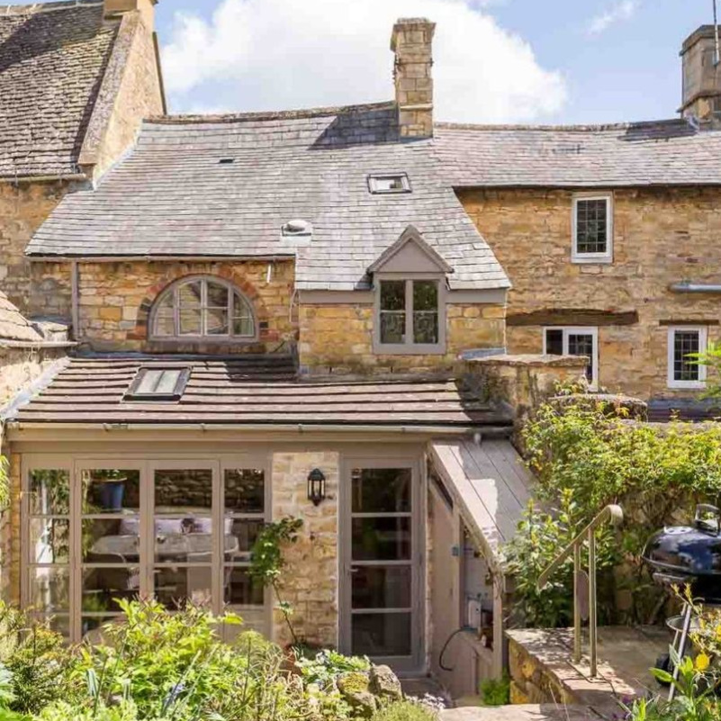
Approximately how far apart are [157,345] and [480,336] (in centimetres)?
547

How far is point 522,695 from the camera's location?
694 cm

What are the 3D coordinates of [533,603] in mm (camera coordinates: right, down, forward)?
(1659, 2334, 7570)

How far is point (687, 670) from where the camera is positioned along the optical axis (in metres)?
3.21

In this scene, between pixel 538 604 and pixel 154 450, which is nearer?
pixel 538 604

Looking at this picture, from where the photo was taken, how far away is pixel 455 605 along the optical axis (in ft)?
32.3

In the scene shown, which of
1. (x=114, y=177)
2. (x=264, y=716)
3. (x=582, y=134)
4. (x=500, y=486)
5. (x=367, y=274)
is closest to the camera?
(x=264, y=716)

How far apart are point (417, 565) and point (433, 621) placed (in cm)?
76

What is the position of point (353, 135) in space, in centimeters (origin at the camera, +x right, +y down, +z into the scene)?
(-16, -484, 1672)

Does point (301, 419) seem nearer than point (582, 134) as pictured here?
Yes

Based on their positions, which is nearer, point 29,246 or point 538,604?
point 538,604

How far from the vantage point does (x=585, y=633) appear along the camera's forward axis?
22.8 feet

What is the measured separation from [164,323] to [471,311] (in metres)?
5.26

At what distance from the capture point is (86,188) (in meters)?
14.8

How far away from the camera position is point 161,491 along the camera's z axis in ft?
34.9

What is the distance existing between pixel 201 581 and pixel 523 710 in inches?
224

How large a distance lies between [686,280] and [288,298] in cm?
862

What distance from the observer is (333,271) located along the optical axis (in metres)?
12.4

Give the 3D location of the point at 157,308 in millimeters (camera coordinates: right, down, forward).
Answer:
(-3512, -902, 13414)

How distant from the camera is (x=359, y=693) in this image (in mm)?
6034

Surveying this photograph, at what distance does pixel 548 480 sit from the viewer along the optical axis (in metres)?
8.90

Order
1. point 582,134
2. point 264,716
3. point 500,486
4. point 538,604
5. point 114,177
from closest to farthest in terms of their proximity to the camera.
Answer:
1. point 264,716
2. point 538,604
3. point 500,486
4. point 114,177
5. point 582,134

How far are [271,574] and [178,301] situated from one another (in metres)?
5.34
